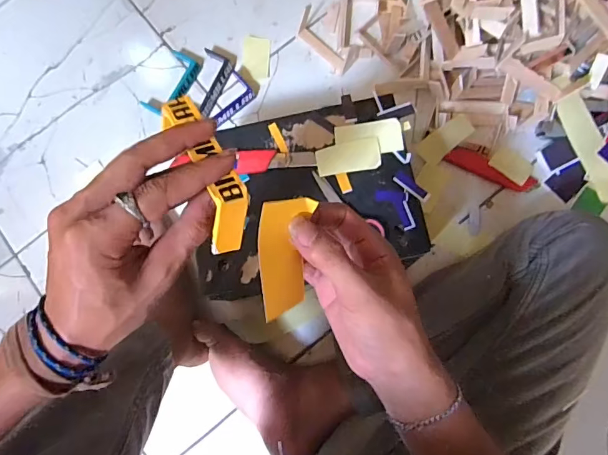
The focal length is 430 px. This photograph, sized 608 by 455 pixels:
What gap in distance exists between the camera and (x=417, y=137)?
0.663m

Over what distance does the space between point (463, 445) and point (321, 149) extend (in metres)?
0.345

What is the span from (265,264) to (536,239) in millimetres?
393

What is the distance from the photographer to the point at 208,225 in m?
0.261

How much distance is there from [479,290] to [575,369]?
0.418ft

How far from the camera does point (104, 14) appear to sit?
72.7cm

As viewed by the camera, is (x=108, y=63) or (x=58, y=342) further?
(x=108, y=63)

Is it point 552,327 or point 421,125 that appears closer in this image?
point 552,327

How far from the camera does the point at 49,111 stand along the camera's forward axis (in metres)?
0.708

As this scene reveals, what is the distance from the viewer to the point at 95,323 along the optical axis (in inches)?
9.74

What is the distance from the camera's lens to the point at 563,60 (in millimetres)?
606

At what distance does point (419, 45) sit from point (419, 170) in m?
0.185

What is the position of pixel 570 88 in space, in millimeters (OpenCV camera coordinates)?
(378, -197, 606)

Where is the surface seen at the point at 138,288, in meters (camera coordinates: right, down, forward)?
(-0.098, 0.036, 0.253)

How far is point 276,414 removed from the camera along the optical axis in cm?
54.8

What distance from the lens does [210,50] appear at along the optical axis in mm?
694

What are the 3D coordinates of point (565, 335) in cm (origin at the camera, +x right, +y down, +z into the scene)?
(28.7, 11.9, 46.9)

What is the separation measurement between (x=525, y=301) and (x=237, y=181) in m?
0.393

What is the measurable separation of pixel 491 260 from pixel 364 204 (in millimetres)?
179

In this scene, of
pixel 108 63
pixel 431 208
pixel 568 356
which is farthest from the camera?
pixel 108 63

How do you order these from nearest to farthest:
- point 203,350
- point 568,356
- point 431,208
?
point 568,356 < point 203,350 < point 431,208

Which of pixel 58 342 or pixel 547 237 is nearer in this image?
pixel 58 342

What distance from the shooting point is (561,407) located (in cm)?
46.3
